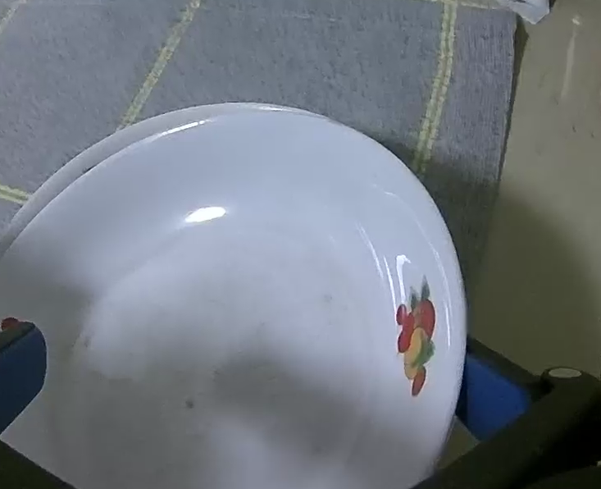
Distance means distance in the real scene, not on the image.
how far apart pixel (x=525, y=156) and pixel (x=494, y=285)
About 58 millimetres
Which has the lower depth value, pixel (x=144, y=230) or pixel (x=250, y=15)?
Pixel (x=144, y=230)
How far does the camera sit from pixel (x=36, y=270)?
About 183 millimetres
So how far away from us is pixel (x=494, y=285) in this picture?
About 217 millimetres
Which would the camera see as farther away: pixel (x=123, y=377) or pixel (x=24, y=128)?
Pixel (x=24, y=128)
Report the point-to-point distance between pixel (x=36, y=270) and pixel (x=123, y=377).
About 48 millimetres
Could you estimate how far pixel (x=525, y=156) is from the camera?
About 237 millimetres
